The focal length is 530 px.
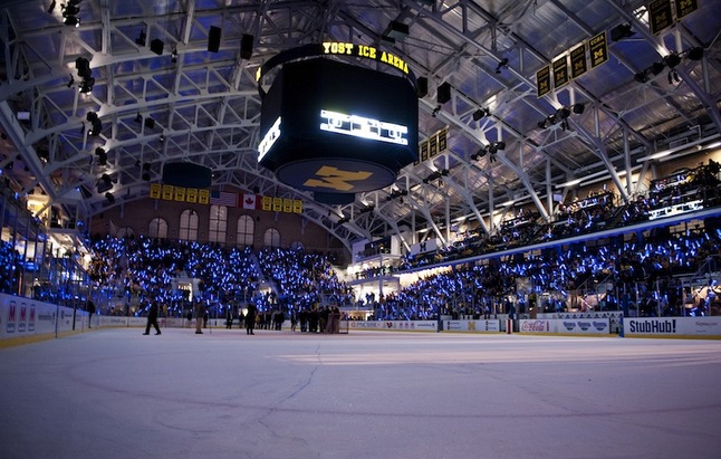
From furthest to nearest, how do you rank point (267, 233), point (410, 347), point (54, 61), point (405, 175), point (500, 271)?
1. point (267, 233)
2. point (405, 175)
3. point (500, 271)
4. point (54, 61)
5. point (410, 347)

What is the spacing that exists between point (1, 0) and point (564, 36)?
78.3 ft

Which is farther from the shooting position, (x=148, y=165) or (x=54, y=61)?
(x=148, y=165)

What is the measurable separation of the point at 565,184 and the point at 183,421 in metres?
37.8

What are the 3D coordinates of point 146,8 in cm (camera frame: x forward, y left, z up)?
(2295, 934, 966)

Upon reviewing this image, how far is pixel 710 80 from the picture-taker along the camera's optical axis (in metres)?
27.2

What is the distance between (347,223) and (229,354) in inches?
1905

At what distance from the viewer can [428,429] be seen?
109 inches

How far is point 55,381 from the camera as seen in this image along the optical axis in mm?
4652

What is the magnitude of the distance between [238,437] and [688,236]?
1151 inches

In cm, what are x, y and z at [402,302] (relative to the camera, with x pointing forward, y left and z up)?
(3788, -302, -523)

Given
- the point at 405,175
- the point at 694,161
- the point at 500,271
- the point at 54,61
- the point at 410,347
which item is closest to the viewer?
the point at 410,347

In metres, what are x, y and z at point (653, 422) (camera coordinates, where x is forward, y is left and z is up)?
(2.91, -1.63, -1.07)

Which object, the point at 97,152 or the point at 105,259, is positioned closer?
the point at 97,152

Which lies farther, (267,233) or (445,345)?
(267,233)

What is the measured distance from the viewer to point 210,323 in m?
32.8

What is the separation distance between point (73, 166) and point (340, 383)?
123ft

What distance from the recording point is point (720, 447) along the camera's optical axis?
2350 mm

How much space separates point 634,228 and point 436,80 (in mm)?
14403

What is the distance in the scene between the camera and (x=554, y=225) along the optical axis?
34.4 m

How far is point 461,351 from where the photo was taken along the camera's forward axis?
1057 cm

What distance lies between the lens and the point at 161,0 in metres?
23.1

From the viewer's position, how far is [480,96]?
34062mm
